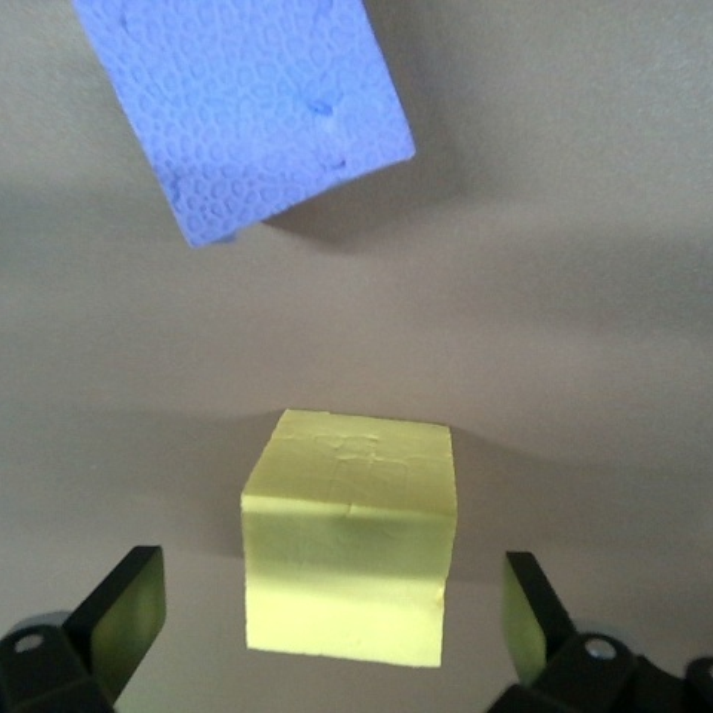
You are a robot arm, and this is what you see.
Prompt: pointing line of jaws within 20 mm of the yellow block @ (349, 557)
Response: Yes

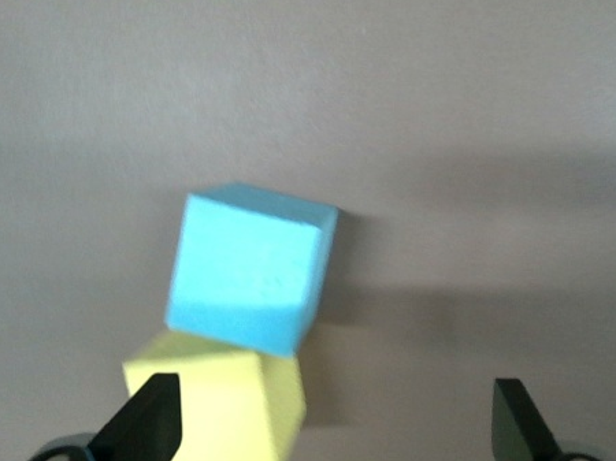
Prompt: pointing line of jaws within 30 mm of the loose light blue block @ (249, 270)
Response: No

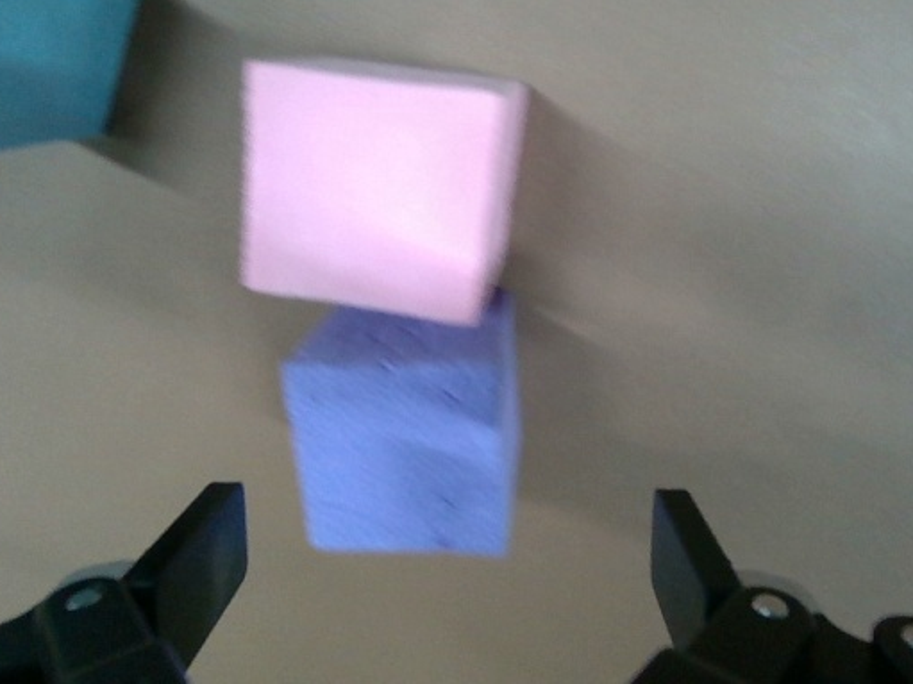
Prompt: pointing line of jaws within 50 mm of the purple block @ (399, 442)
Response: Yes

